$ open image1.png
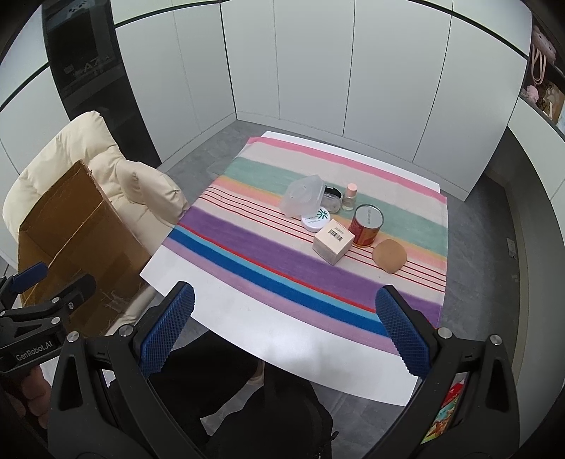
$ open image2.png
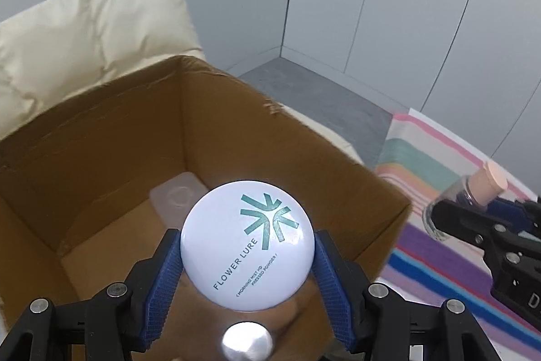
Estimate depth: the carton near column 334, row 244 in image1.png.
34.3 centimeters
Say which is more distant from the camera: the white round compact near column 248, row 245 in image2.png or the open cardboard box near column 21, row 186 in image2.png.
the open cardboard box
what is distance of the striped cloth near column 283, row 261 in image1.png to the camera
37.6 centimeters
